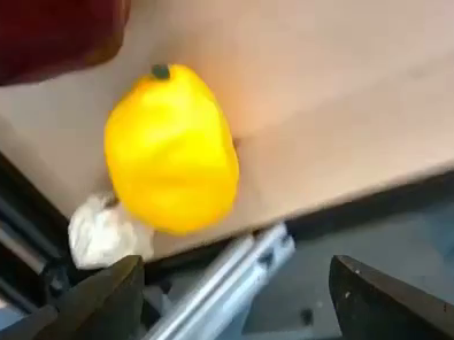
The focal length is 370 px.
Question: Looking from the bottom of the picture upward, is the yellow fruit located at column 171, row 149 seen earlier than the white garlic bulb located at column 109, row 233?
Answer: No.

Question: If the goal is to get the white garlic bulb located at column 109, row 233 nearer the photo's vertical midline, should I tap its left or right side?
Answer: Left.

